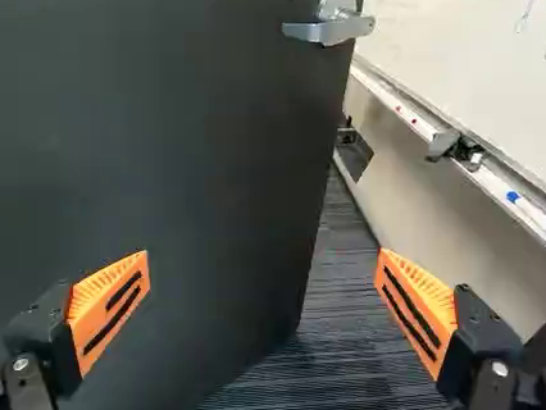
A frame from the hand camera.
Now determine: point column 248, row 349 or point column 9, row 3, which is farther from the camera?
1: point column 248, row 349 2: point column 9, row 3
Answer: 1
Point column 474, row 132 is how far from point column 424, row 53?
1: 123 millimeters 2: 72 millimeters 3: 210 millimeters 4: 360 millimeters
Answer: 4
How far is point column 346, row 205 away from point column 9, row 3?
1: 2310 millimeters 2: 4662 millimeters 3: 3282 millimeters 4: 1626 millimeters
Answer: 4
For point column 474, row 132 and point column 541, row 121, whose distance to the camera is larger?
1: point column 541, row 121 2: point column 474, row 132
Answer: 2
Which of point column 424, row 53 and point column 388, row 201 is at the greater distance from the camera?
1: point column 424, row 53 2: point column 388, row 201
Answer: 2
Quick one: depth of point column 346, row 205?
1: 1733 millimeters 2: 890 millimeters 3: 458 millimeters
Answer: 1
